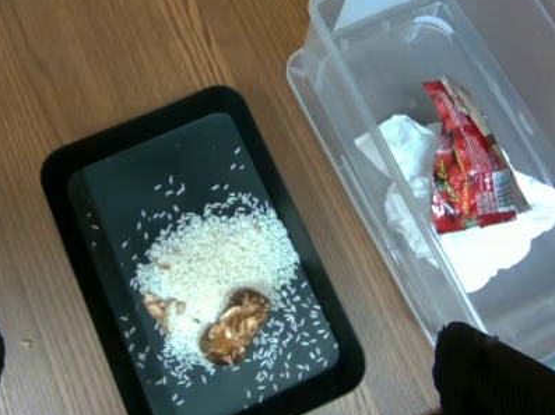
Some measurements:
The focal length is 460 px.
Teleop check — nudging the hand 20 inches forward, would it still be short of the brown food scrap at pixel (227, 338)? Yes or no?
No.
Does the red wrapper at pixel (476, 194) appear on the left or right relative to the tool tip?
right
remaining fingertip advance to the black tray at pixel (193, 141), in inches? Leave out the unit.
12.8
How far should you strafe to line up with the brown food scrap at pixel (227, 338), in inches? Leave out the unit. Use signs: + is left.
-0.2
What is the depth gap between the gripper fingertips and the red wrapper, along the approach direction only, in inches? Leave out the unit.
9.8
Is the black tray leftward or rightward of the gripper?
left
